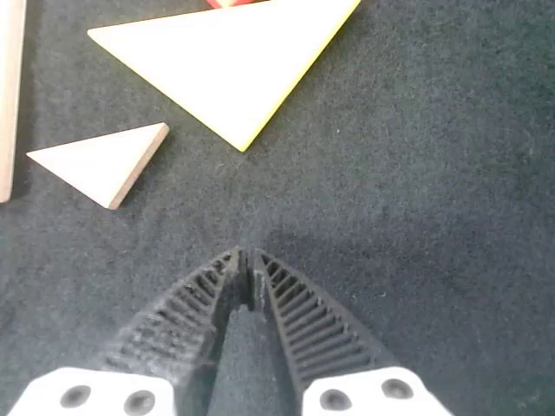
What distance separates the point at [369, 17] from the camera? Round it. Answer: Around 14 centimetres.
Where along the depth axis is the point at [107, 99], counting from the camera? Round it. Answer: The depth is 14 centimetres.
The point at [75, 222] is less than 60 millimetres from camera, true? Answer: Nope.
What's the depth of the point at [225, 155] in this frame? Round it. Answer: 14 centimetres, roughly.
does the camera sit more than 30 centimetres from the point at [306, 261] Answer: Nope.
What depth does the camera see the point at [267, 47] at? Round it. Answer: Estimated at 14 centimetres.
